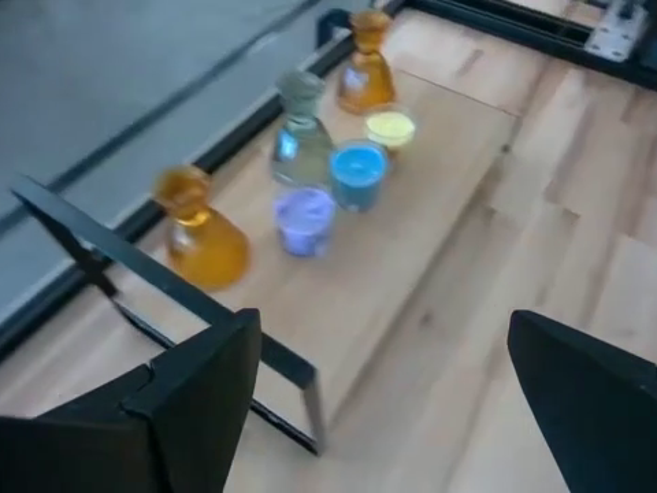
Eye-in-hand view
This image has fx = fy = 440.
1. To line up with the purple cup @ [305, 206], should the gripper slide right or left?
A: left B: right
A
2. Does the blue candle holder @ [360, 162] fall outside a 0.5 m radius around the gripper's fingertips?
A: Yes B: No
B
